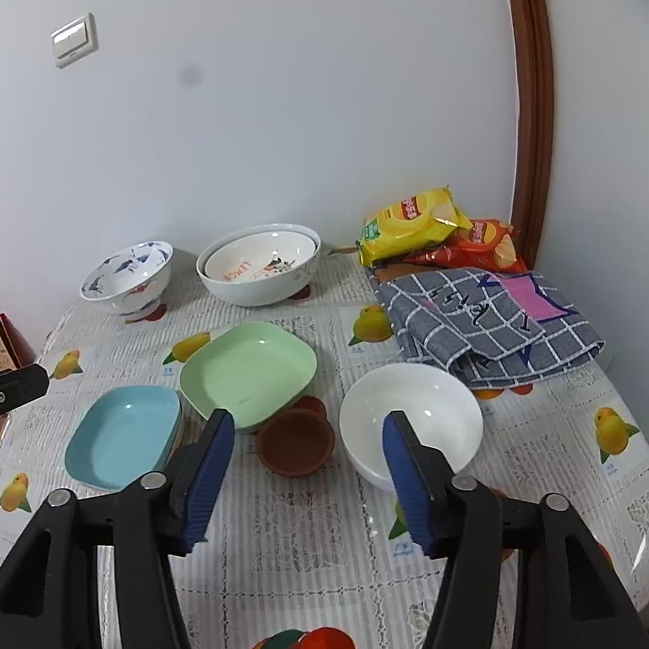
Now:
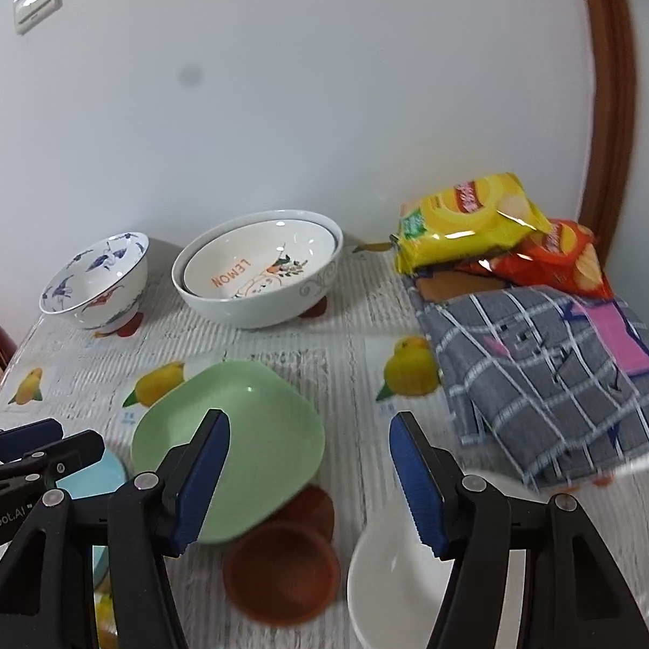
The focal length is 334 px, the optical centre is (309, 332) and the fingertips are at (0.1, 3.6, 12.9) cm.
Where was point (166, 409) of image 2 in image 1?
[201, 360]
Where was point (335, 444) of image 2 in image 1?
[322, 370]
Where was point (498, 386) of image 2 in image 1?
[426, 320]
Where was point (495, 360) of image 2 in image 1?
[426, 308]
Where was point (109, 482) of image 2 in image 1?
[161, 410]
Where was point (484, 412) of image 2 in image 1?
[418, 337]
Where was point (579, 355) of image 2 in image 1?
[494, 309]
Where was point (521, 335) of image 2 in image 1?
[447, 297]
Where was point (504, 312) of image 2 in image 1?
[436, 284]
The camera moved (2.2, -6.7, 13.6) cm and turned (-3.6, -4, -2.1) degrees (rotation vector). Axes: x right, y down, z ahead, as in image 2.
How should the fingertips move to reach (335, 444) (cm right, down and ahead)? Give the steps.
Match in image 1: (322, 370)
Lens distortion: small
With the camera's turn undone = (322, 370) rotated by (3.6, 4, 2.1) degrees = (344, 350)
Parallax in y = 350 - 444 = -94 px
Pixels from centre = 350 - 332 = 18 px
Depth = (focal length * move down - pixels from centre * move ahead) / parallax = (334 * (-6.7) - 18 * 13.6) / (-94) = (-2237.8 - 244.8) / (-94) = -2482.6 / (-94) = 26.4 cm
Right of the camera ≈ 2.2 cm
Down from the camera ≈ 9.2 cm
Offset = (right, down, depth) - fingertips = (2.2, 9.2, 26.4) - (0.1, 3.6, 12.9) = (2.1, 5.6, 13.5) cm
If I closed now, would that point be between the fingertips? no
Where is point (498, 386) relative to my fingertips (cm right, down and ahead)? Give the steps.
Match in image 1: (426, 320)
Lens distortion: too large to triangulate
Depth by eye ≈ 20.2 cm
Right of the camera ≈ 13.1 cm
Down from the camera ≈ 3.7 cm
Offset = (right, down, depth) - fingertips = (13.1, 3.7, 20.2) - (0.1, 3.6, 12.9) = (13.0, 0.1, 7.3) cm
If I closed now, would that point be between the fingertips? no
